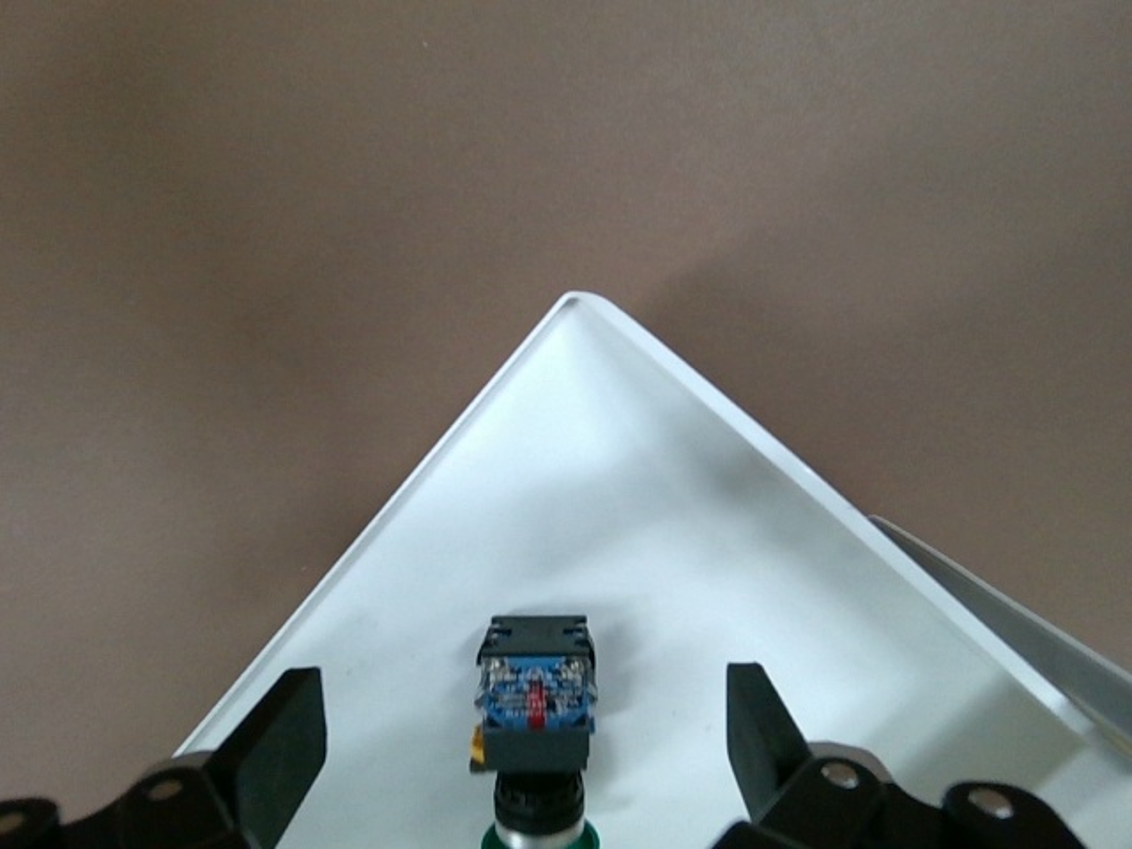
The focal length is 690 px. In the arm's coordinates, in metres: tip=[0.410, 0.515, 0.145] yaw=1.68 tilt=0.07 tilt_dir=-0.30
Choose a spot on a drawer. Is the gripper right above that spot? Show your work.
Drawer: pixel (584, 460)
Spot straight below the gripper: (541, 571)
Error right in the picture ≈ 0.015 m
Error up in the picture ≈ 0.038 m
Picture right, in the arm's axes = (cos(yaw), sin(yaw)) = (cos(1.68), sin(1.68)) = (-0.109, 0.994)
Picture up, in the arm's axes = (-sin(yaw), cos(yaw)) = (-0.994, -0.109)
Move = error right × picture right + error up × picture up = 0.015 × (-0.109, 0.994) + 0.038 × (-0.994, -0.109) = (-0.039, 0.011) m
Goal = tip + move = (0.410, 0.515) + (-0.039, 0.011) = (0.371, 0.526) m
Length of the move = √((-0.039)² + 0.011²) = 0.041 m
Lined up (within 0.02 m)? 0.041 ≥ 0.02, so no
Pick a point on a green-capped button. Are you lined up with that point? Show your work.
Green-capped button: pixel (536, 681)
Spot straight below the gripper: (541, 571)
Error right in the picture ≈ 0.000 m
Error up in the picture ≈ -0.023 m
Picture right, in the arm's axes = (cos(yaw), sin(yaw)) = (cos(1.68), sin(1.68)) = (-0.109, 0.994)
Picture up, in the arm's axes = (-sin(yaw), cos(yaw)) = (-0.994, -0.109)
Move = error right × picture right + error up × picture up = 0.000 × (-0.109, 0.994) + (-0.023) × (-0.994, -0.109) = (0.023, 0.003) m
Goal = tip + move = (0.410, 0.515) + (0.023, 0.003) = (0.433, 0.518) m
Length of the move = √(0.023² + 0.003²) = 0.023 m
Lined up (within 0.02 m)? 0.023 ≥ 0.02, so no
